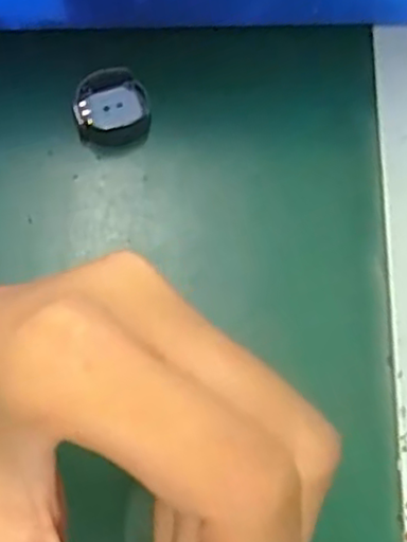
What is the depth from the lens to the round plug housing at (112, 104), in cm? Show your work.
Opposite edges: (111, 68), (111, 150)
Physical span parallel to the image plane ~ 3.2 cm
Span in the image = 150 - 68 = 82 px
Focal length ~ 720 px
Depth = focal length * physical span / span in the image = 720 * 3.2 / 82 = 28.1 cm
